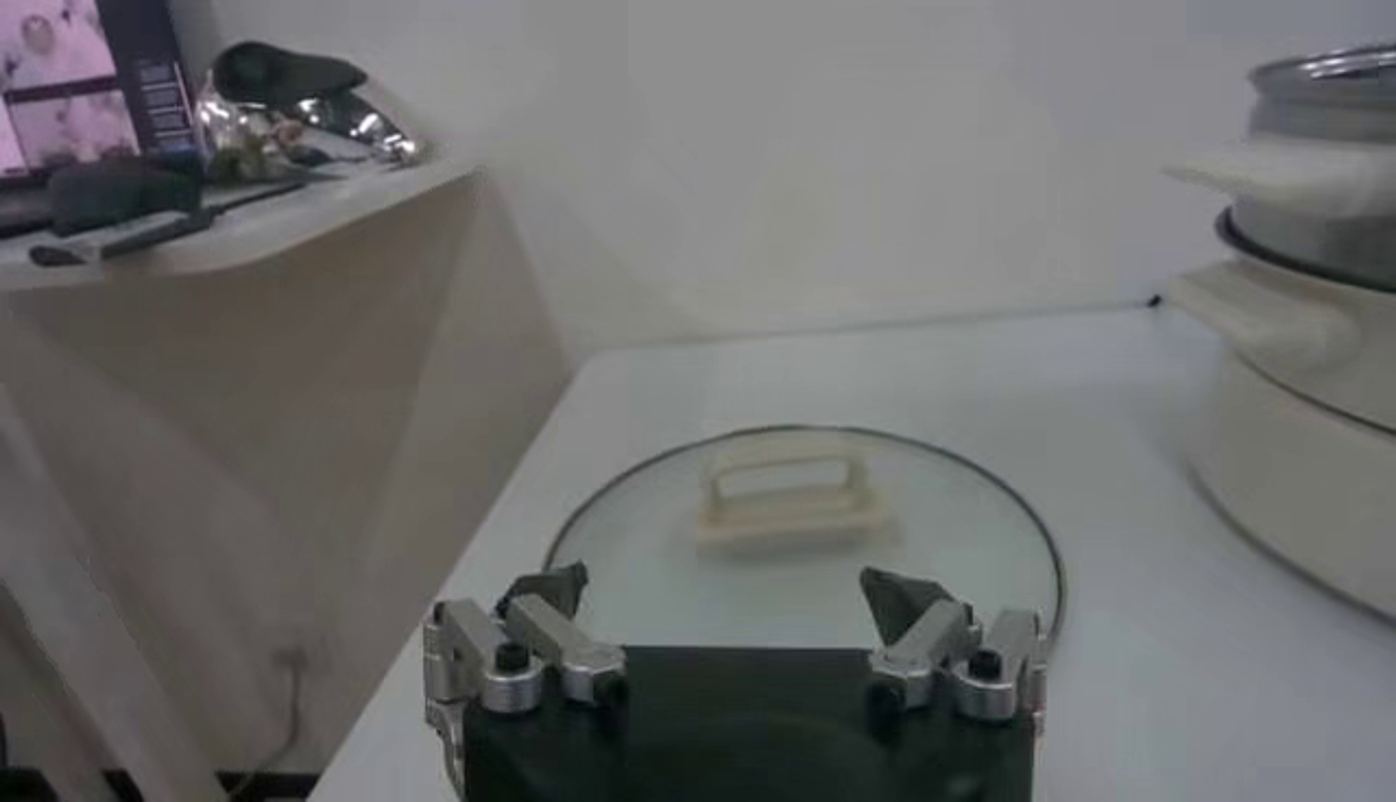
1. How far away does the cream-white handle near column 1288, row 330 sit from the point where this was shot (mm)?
About 295 mm
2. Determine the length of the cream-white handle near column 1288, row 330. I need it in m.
About 0.079 m
